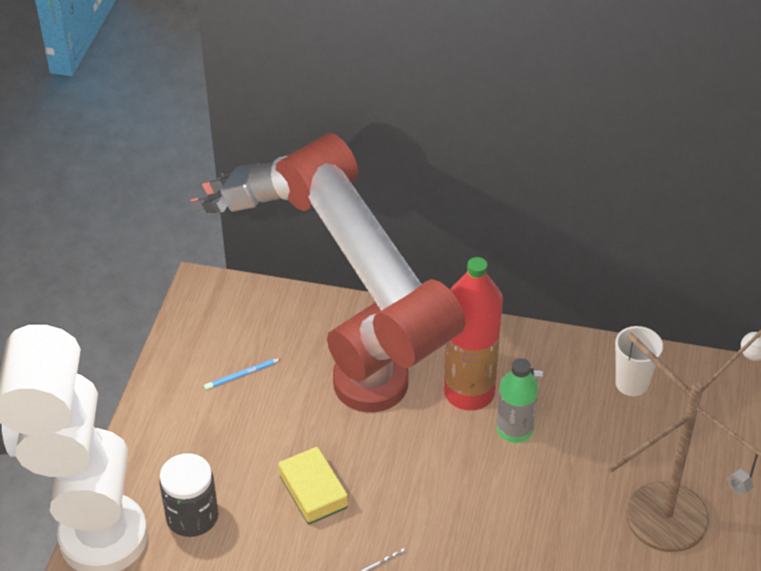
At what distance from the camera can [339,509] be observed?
7.941 feet

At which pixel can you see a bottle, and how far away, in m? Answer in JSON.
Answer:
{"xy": [475, 341], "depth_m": 2.435}

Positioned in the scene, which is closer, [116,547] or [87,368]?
[116,547]

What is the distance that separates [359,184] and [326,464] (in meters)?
0.682

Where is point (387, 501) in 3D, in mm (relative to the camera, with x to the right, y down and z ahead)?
(11, 347, 2439)

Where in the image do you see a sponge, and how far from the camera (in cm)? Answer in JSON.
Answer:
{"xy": [313, 485], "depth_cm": 241.5}

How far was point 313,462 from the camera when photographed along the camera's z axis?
8.023ft

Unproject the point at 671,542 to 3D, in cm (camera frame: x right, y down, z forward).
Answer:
(45.4, 40.2, 236.6)

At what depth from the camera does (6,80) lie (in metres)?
4.160

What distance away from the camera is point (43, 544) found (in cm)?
312.4

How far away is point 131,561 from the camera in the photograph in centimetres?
235.1

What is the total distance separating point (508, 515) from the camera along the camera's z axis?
241.9 cm

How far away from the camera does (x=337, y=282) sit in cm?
313.7

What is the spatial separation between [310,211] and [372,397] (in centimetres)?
58.5

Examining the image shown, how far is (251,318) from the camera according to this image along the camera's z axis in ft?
8.896

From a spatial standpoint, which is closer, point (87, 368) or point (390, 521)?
point (390, 521)

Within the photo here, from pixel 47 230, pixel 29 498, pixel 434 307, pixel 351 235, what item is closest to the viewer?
pixel 434 307

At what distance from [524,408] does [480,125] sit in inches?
22.57

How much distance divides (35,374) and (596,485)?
0.938 meters
